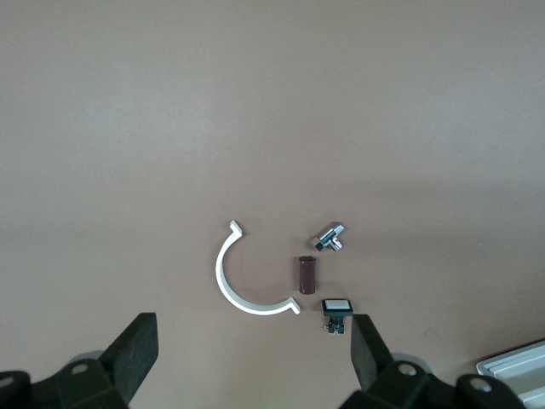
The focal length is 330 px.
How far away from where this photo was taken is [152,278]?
1.969 ft

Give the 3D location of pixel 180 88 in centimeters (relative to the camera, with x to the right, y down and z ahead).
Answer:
(-15.6, -19.8, 54.1)

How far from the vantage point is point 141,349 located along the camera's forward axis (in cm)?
13.5

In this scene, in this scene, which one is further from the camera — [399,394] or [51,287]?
[51,287]

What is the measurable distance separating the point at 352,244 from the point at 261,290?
18.1 centimetres

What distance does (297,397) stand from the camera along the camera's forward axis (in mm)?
638

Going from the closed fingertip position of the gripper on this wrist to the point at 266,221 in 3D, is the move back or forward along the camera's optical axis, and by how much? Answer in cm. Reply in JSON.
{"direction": "forward", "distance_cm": 41.3}

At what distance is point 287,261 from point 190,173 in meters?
0.229

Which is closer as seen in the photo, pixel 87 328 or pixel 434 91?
pixel 434 91

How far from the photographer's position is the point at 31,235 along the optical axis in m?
0.590

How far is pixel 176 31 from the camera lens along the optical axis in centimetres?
52.6

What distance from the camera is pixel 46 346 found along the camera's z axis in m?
0.628

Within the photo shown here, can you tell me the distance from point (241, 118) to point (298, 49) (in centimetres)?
14.2

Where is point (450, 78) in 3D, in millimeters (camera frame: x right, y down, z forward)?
(285, -210, 531)

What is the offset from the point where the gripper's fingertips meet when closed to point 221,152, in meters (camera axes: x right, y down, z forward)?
(-0.080, -0.157, 0.394)

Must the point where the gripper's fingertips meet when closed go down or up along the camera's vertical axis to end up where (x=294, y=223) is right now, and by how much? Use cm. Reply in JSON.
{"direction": "up", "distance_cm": 3.5}

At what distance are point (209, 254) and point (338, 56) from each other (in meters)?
0.397

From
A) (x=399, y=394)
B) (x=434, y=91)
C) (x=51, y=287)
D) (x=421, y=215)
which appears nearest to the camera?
(x=399, y=394)

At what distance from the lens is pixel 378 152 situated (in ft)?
1.816

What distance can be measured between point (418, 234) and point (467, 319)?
191 mm

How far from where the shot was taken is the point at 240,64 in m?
0.533

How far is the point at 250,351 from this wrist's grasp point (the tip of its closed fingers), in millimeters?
504

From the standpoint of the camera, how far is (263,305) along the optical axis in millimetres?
604

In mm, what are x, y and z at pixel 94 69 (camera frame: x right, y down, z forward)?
(-296, -228, 538)

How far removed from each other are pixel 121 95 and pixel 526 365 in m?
0.847

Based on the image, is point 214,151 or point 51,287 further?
point 51,287

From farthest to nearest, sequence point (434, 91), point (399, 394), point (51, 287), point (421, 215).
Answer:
1. point (51, 287)
2. point (421, 215)
3. point (434, 91)
4. point (399, 394)
